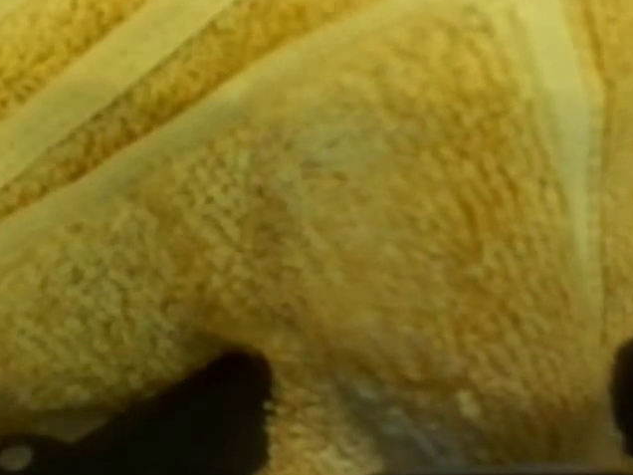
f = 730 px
the surface at (587, 228) to the surface at (293, 349) dist = 2.2 in
the surface at (444, 74) depth estimate = 4.7 in
depth reading for the surface at (293, 349) = 5.2 in
the surface at (110, 196) range from camera = 4.6 in
estimated depth of the surface at (153, 366) = 5.1 in
distance the surface at (437, 15) to the surface at (110, 196) = 2.4 in
depth to the surface at (587, 228) = 5.1 in
